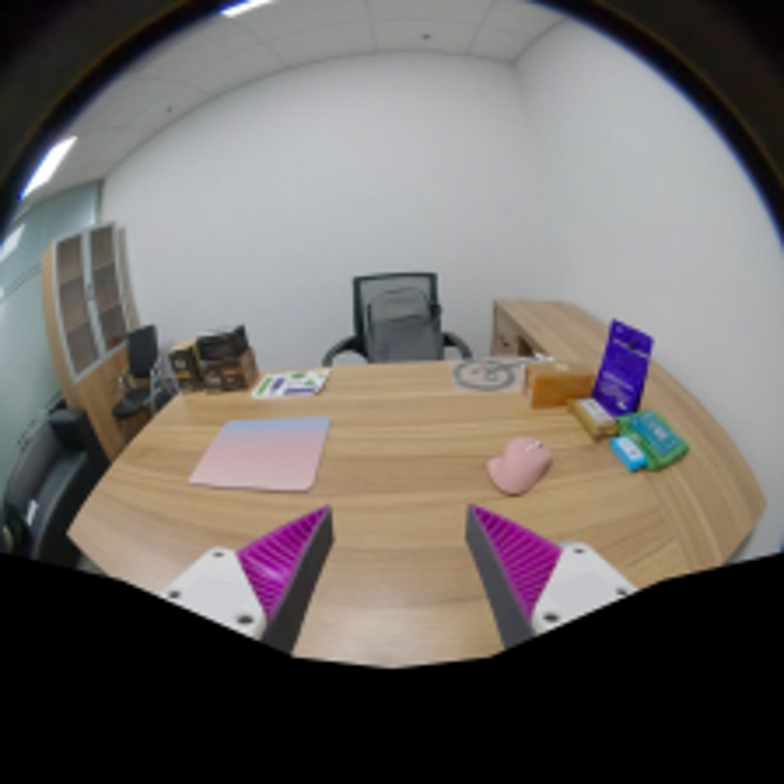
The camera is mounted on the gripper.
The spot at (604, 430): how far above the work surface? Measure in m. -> 0.022 m
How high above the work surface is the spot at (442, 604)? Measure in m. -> 0.000 m
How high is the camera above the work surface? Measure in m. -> 0.346 m
